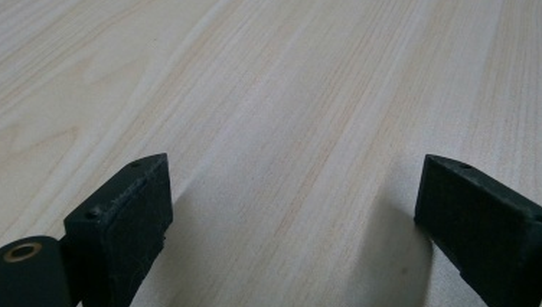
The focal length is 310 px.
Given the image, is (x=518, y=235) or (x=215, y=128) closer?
(x=518, y=235)

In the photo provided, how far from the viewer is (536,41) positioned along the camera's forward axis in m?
0.146

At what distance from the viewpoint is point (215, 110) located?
0.408 ft

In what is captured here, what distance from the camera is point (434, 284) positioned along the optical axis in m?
0.097

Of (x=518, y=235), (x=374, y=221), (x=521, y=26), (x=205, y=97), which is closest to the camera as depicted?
(x=518, y=235)

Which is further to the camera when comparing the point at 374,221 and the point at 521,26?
the point at 521,26

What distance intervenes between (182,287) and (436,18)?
163 mm

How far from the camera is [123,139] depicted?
117mm

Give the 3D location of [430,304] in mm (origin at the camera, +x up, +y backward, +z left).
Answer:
(-45, -94, -48)

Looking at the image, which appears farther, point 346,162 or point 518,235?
point 346,162

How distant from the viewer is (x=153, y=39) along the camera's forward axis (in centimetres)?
14.2

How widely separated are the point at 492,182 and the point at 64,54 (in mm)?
166

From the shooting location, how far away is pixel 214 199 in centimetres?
10.7

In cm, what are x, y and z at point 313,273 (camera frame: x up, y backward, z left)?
(-3.7, -9.7, -1.3)

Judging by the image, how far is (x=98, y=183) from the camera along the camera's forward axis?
10.9cm

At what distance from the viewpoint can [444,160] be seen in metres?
0.085

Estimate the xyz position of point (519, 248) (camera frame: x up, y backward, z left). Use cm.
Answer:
(-1.9, -6.4, -5.1)

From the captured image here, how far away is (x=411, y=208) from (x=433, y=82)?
59 millimetres

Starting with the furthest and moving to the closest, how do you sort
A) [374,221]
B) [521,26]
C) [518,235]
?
[521,26], [374,221], [518,235]

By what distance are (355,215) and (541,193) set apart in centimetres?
6.8

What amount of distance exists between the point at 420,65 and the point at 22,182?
0.164 m

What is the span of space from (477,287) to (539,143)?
7.9 cm

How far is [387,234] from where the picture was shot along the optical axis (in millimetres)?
103
